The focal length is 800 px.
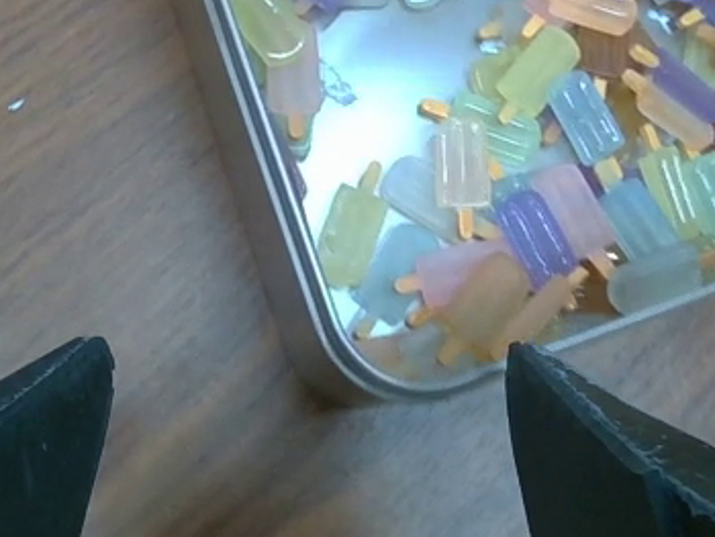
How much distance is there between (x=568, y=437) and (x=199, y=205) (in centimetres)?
13.2

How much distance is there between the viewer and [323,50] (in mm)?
222

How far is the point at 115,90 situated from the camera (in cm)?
21.5

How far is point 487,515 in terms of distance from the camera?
213 millimetres

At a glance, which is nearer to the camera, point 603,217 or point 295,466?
point 295,466

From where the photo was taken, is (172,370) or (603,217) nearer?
(172,370)

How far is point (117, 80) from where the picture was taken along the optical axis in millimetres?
215

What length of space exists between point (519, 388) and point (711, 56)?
157 mm

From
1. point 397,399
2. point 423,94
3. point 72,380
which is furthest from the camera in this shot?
point 423,94

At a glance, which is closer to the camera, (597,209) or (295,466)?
(295,466)

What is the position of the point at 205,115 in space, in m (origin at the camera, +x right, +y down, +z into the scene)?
(-0.042, -0.042, 0.219)

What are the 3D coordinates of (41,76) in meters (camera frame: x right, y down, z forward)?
(-0.085, -0.052, 0.212)

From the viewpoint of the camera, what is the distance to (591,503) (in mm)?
101

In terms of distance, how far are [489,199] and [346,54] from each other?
0.058 meters

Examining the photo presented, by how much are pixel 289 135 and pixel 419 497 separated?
101 mm

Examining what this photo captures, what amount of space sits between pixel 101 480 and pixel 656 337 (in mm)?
157

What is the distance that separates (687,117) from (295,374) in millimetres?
140

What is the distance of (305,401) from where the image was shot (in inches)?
8.24

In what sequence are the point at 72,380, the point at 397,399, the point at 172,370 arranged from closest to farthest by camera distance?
the point at 72,380 → the point at 397,399 → the point at 172,370

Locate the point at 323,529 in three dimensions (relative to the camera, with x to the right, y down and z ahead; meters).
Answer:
(-0.009, 0.066, 0.204)

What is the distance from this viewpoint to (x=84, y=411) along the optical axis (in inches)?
5.25

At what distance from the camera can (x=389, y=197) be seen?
219 millimetres

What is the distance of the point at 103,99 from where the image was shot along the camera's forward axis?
8.42 inches
